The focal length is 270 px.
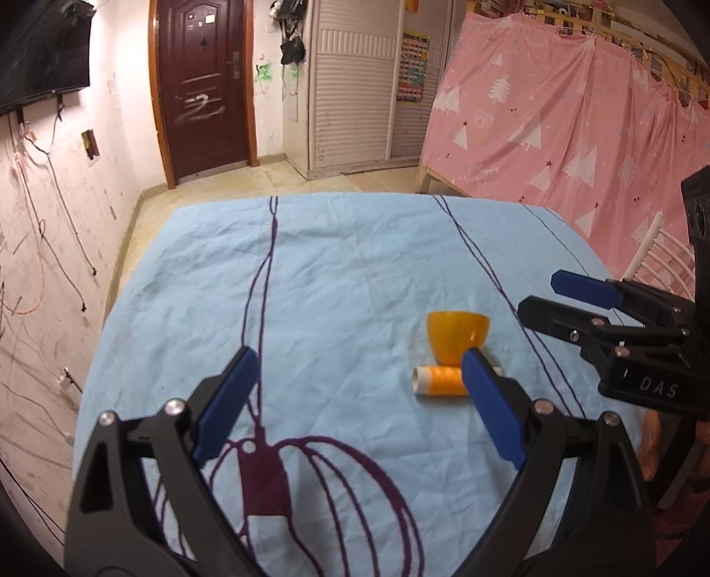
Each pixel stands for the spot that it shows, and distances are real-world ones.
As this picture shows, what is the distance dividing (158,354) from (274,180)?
2.17 m

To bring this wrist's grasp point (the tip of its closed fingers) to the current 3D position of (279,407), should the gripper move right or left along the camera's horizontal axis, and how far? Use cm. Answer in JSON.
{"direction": "left", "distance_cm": 4.4}

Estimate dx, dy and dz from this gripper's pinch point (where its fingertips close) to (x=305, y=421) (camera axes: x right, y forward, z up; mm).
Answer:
(-29, 2, -41)

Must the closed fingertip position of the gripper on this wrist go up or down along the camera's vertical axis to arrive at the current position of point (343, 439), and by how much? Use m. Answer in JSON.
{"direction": "down", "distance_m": 0.049}

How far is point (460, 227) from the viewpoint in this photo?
0.963ft

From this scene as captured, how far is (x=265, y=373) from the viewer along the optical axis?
0.495 ft

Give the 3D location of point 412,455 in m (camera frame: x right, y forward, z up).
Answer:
(0.028, 0.121, -0.092)

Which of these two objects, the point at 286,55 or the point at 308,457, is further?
the point at 286,55

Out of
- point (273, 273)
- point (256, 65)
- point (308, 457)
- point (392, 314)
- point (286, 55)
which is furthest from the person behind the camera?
point (256, 65)

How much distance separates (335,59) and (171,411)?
2144 mm

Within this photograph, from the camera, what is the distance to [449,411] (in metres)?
0.14

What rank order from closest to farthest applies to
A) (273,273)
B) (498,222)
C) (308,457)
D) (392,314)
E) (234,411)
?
(234,411) < (308,457) < (392,314) < (273,273) < (498,222)

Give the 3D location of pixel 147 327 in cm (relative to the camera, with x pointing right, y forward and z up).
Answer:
(-15.9, 15.8, -3.5)

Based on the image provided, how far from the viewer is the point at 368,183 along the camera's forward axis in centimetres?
207.5

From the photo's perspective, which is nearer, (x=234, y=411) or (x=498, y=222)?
(x=234, y=411)

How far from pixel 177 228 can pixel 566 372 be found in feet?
1.29

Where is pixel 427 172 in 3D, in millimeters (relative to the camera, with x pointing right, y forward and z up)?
(495, 1820, 780)

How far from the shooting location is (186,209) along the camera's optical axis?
0.939 ft

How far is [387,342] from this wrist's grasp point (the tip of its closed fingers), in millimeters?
50

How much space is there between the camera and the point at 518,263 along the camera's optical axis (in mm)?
257

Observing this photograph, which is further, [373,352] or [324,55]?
[324,55]

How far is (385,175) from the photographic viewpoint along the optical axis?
7.332ft

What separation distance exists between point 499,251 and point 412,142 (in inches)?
97.02

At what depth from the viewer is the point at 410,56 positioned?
170.1 centimetres

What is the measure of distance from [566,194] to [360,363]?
57.58 inches

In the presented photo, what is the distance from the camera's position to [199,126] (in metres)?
1.80

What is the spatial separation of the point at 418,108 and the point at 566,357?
101.43 inches
